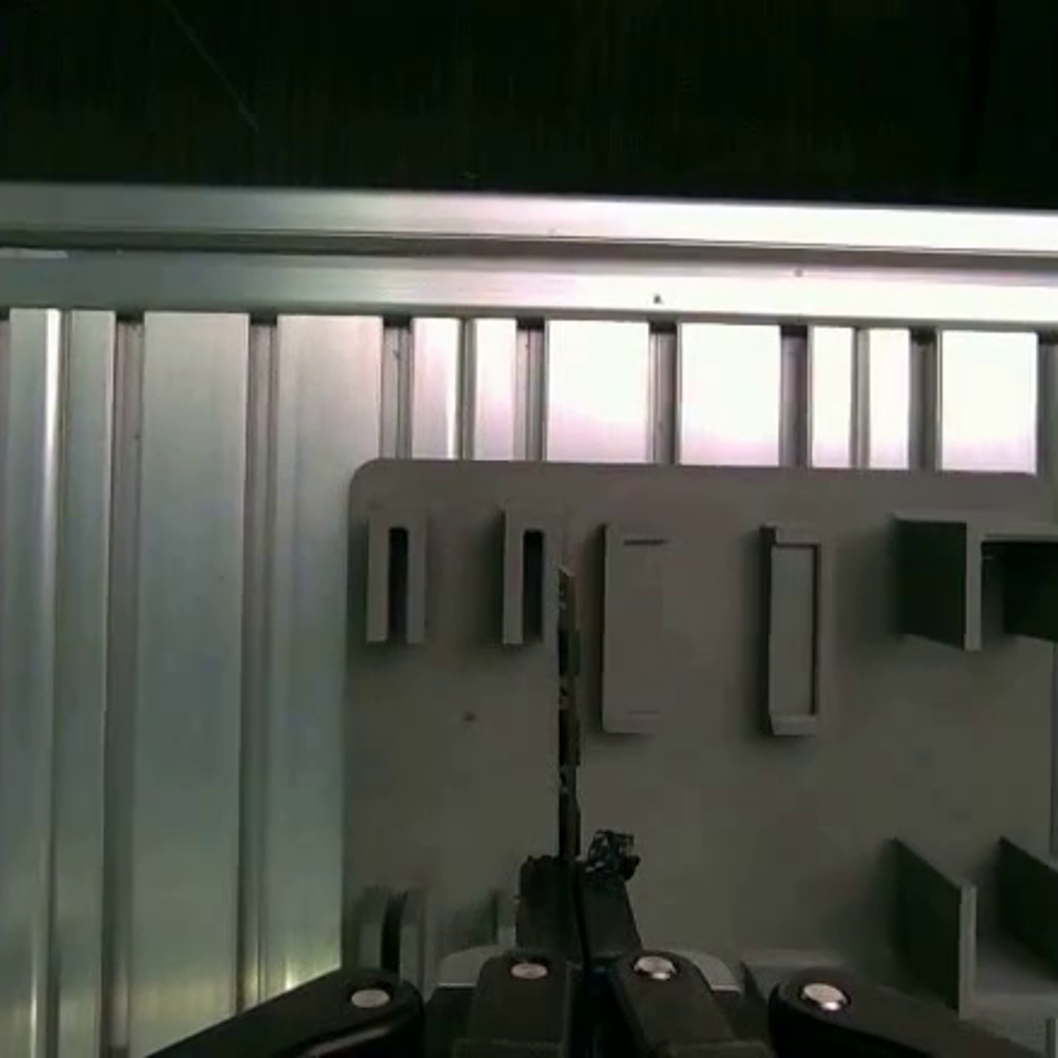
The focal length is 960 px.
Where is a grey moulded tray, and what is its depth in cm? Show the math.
Position in the image: (823, 649)
Edges: (347, 731), (1055, 748)
Apparent size = sqrt((1055 - 347)**2 + (748 - 731)**2) = 708 px
Actual size ~ 20.8 cm
Depth = focal length * actual size / apparent size = 960 * 20.8 / 708 = 28.2 cm
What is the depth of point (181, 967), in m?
0.278
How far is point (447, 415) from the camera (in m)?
0.280
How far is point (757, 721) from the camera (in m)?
0.276
